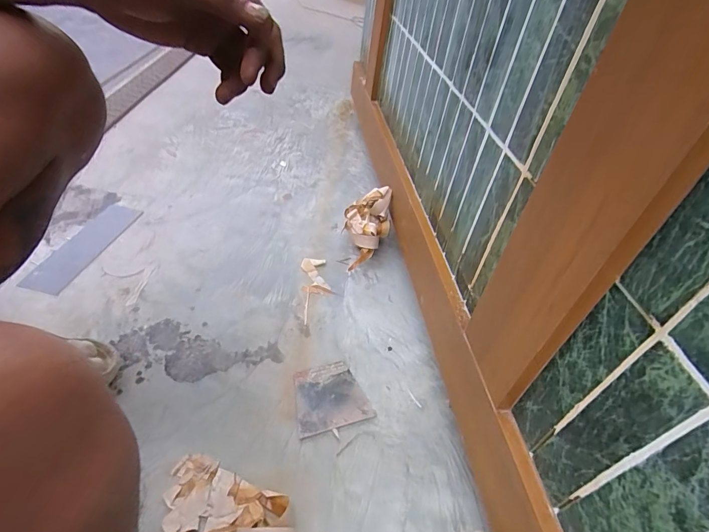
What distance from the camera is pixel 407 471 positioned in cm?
50.8

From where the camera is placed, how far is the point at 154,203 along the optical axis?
82.8 cm

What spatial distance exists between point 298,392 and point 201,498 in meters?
0.17

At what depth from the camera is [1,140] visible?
299 mm

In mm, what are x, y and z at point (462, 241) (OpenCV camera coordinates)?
(146, -34, 525)

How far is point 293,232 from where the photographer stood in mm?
830

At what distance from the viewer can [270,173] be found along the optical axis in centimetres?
98.7

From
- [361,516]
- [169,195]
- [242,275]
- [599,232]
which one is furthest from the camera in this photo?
[169,195]

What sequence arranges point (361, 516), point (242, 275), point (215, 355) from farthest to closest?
point (242, 275) > point (215, 355) > point (361, 516)

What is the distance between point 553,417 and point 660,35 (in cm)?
29.3

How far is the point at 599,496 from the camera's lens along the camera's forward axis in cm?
29.1

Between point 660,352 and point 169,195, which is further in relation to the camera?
point 169,195

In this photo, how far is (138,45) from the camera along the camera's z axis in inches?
47.84

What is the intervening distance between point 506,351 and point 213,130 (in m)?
1.02

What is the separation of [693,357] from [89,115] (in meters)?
0.51

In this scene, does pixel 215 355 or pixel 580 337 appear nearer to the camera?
pixel 580 337

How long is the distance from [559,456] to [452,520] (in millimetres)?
210

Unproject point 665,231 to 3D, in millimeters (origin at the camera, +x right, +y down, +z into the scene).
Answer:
(191, -21, 238)

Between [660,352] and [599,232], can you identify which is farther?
[599,232]

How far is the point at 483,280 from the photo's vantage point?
1.532ft

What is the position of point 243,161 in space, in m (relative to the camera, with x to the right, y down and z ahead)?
(-0.290, -0.273, 1.014)

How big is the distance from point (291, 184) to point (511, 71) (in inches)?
25.14

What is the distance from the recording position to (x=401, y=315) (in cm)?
70.1
